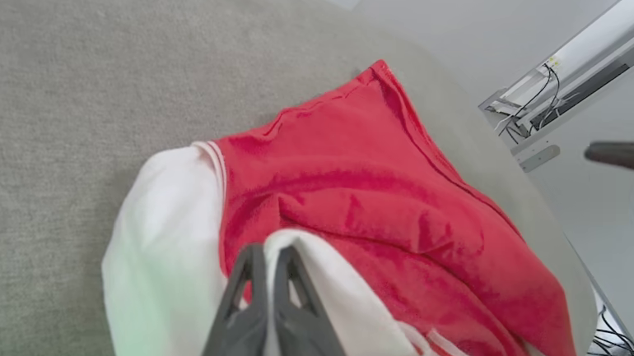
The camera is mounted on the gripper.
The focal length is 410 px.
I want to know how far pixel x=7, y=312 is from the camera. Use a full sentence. The distance from the camera to pixel x=7, y=312 comes out to 4.7 inches.
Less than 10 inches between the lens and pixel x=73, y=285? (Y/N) Y.
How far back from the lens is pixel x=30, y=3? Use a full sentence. Along the camera's viewing axis, pixel x=30, y=3 is 7.3 inches out.
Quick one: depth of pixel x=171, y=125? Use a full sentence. The estimated depth of pixel x=171, y=125 from the camera is 7.8 inches.
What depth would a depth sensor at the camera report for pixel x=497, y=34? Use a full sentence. The z-distance from the camera to pixel x=497, y=34 is 45.2 inches.
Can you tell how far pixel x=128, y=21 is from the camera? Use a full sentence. From where the picture was taken, pixel x=128, y=21 is about 8.6 inches away.
